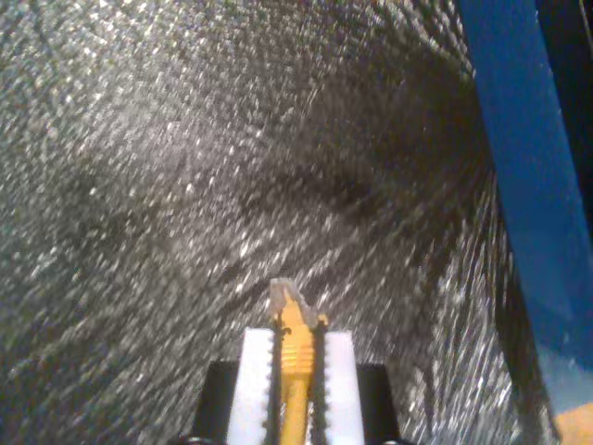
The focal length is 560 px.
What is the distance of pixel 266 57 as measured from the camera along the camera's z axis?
328 mm

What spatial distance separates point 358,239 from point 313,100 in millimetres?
86

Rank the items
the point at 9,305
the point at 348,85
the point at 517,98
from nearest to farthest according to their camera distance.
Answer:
the point at 9,305, the point at 348,85, the point at 517,98

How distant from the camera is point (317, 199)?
0.327 metres

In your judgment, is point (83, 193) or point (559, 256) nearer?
point (83, 193)

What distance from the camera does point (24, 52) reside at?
297 millimetres

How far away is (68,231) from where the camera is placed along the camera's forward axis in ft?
0.968

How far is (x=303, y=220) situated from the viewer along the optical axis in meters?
0.324

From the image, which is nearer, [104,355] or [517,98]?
[104,355]

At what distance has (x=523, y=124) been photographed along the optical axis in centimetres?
39.7

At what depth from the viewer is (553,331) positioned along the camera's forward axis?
0.398 metres

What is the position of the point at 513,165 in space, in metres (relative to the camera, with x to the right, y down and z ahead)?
(0.147, -0.038, 0.396)

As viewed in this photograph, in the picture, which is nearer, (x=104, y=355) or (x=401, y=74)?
(x=104, y=355)

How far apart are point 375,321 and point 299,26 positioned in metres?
0.178

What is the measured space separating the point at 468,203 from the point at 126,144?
0.204 m

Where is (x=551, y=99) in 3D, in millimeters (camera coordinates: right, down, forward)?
(175, -85, 400)

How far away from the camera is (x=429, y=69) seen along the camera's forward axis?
352 mm

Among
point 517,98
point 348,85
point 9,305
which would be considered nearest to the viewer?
point 9,305

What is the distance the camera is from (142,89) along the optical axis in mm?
310

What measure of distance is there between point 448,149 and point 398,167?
3.6 cm

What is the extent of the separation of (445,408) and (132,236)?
0.651 ft

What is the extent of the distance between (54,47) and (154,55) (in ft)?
0.168

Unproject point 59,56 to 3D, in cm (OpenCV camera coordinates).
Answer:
(-12.9, -8.7, 30.1)
